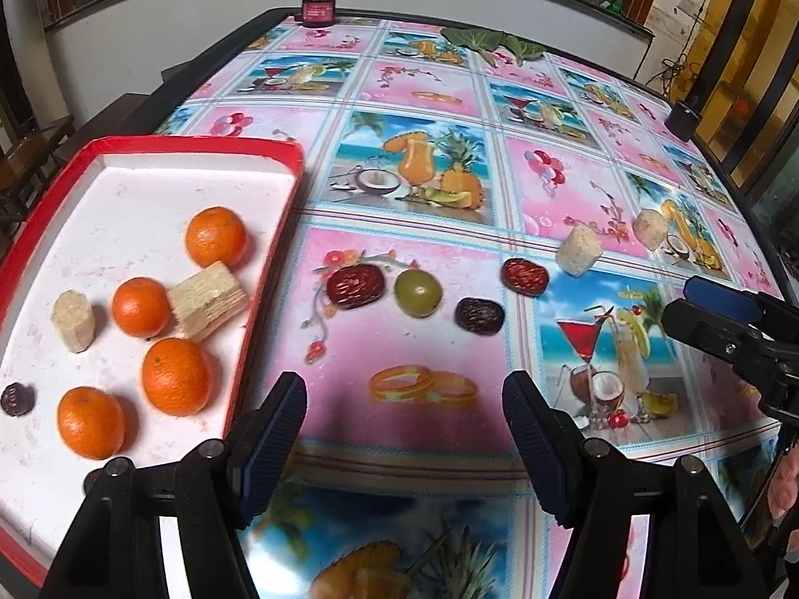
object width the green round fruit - 1.0 inches
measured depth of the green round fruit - 7.2 inches
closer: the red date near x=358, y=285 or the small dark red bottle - the red date
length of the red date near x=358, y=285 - 1.2 inches
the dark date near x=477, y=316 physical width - 0.7 inches
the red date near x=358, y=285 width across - 0.8 inches
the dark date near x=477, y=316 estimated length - 1.1 inches
